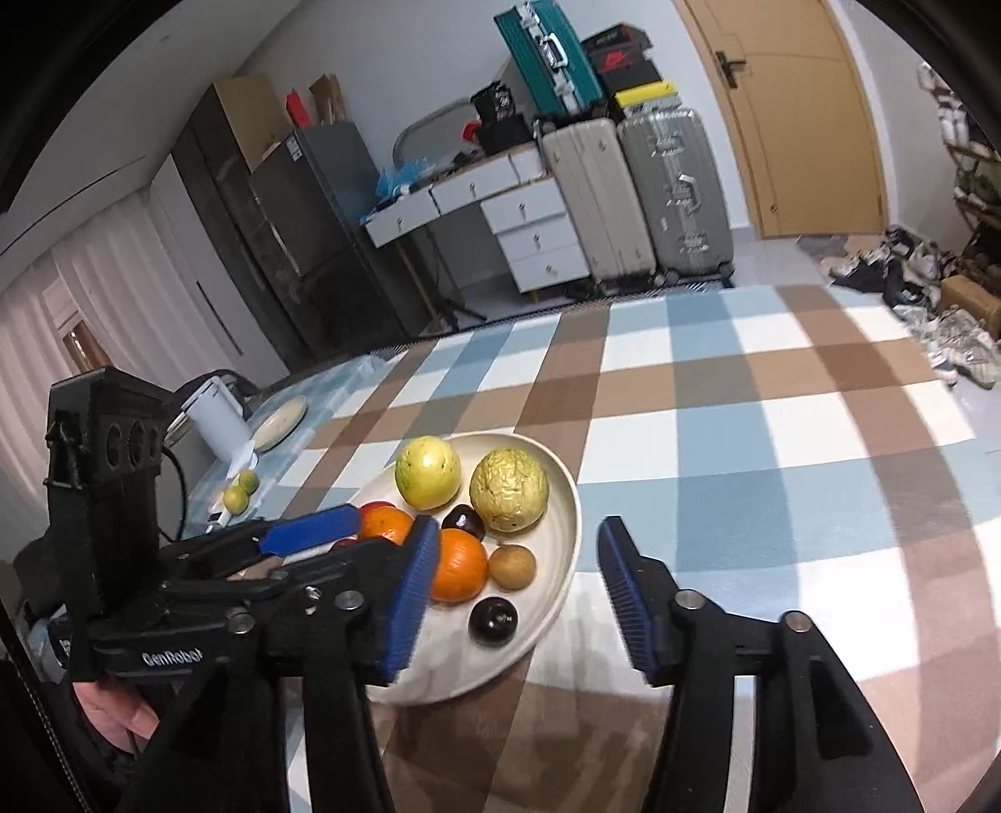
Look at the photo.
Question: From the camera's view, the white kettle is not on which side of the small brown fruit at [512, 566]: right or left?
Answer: right

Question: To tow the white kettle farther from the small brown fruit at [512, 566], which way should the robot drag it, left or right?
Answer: left

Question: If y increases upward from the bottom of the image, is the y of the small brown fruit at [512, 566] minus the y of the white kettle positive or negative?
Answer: negative

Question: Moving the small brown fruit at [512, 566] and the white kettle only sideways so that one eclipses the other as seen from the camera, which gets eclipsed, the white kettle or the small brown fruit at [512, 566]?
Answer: the white kettle

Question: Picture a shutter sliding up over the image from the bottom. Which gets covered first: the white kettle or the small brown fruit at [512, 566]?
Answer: the small brown fruit

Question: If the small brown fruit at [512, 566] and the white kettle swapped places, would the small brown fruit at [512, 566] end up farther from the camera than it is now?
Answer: yes

